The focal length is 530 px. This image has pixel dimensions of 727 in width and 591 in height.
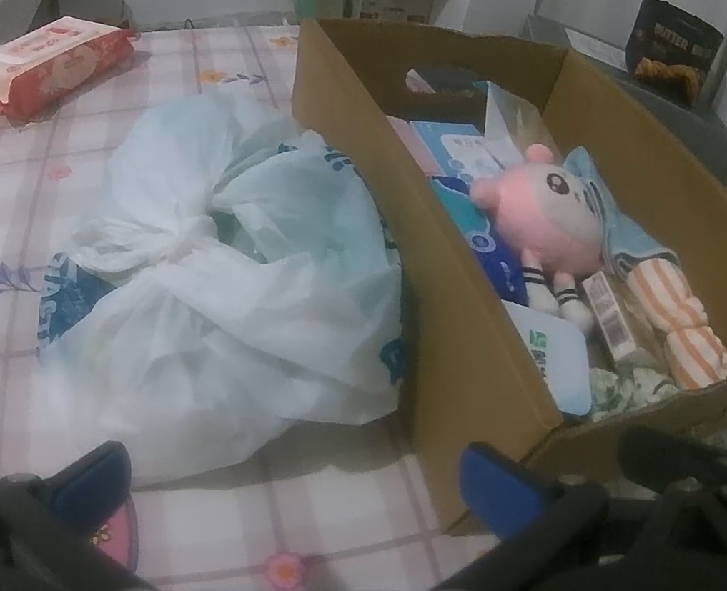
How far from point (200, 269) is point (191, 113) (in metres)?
0.111

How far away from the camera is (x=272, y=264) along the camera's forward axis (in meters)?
0.216

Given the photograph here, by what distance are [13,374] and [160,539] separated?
0.138 metres

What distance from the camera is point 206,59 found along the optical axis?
57.4 centimetres

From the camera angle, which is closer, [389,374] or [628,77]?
[389,374]

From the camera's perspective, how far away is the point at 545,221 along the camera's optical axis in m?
0.345

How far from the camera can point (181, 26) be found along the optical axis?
180.8 centimetres

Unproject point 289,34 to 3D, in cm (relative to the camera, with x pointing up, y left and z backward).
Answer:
(35.6, 9.1, -66.1)

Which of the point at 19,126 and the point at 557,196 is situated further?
the point at 19,126

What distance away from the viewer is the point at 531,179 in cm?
35.4

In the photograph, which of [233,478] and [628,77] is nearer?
[233,478]

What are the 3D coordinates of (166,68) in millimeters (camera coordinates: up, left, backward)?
(266, 219, -546)

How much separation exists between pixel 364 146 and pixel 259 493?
201mm

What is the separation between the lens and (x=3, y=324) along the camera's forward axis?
0.940 ft

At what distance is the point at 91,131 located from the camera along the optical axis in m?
0.442

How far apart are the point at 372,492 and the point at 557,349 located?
124 millimetres

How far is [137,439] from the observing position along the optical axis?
0.719 ft
